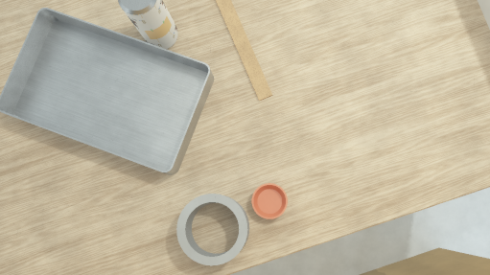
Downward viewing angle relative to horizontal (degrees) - 80°
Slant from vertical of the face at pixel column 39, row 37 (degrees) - 1°
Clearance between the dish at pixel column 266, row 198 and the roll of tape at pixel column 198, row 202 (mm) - 14 mm
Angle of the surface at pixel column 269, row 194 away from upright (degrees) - 89°
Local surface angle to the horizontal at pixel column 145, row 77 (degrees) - 0°
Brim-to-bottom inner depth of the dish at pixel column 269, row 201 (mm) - 15 mm
